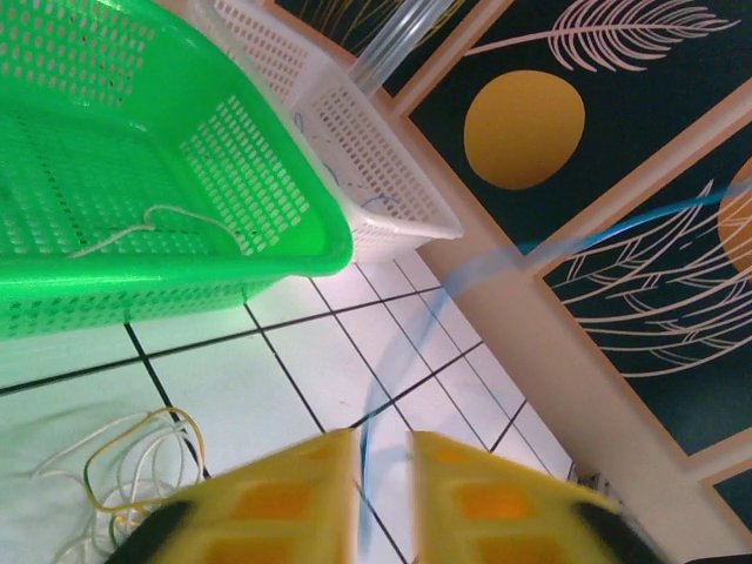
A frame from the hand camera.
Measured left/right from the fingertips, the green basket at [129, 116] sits 21.1 cm left.
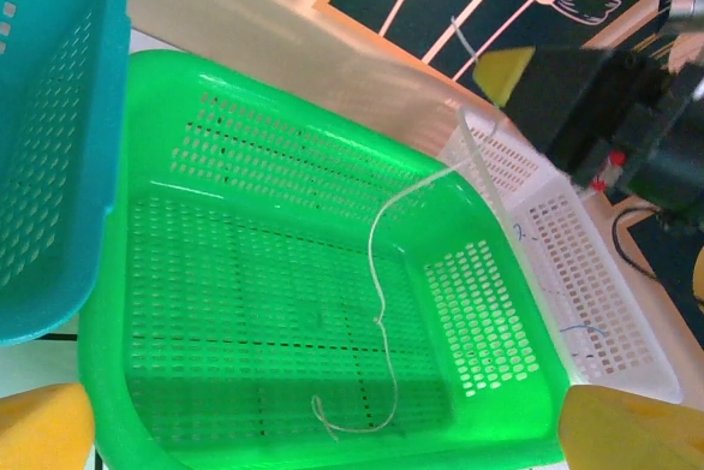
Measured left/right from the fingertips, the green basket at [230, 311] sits 6.4 cm left.
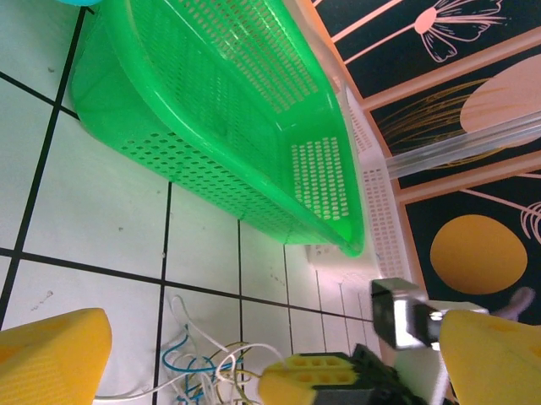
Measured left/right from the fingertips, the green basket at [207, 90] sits 7.2 cm left.
